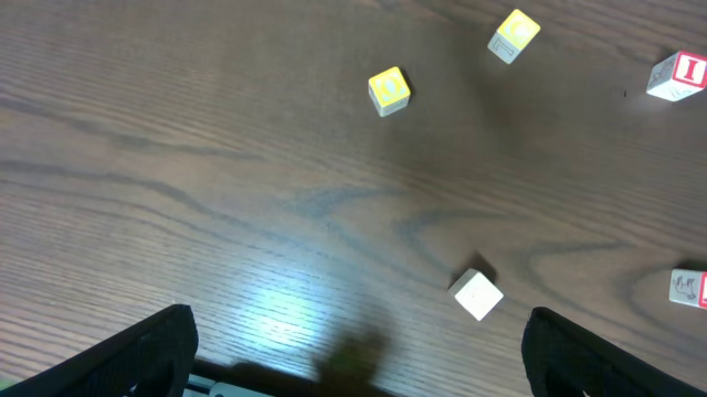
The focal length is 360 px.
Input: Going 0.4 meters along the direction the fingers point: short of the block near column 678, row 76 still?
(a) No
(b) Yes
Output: (a) No
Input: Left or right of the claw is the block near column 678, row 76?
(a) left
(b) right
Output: (b) right
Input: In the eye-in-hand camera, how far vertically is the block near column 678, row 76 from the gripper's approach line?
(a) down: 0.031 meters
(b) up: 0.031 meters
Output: (b) up: 0.031 meters
